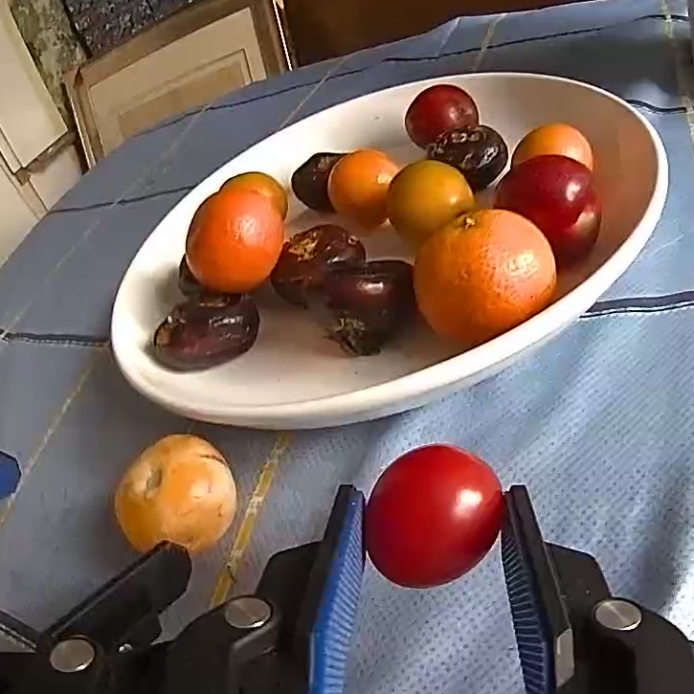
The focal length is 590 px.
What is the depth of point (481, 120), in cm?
31.9
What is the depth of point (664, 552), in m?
0.142
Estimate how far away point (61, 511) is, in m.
0.221
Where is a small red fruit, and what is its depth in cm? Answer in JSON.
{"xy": [550, 192], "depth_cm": 19.8}
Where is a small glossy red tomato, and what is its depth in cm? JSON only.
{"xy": [438, 503], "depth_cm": 11.5}
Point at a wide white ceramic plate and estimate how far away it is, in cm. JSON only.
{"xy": [295, 378], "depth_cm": 21.8}
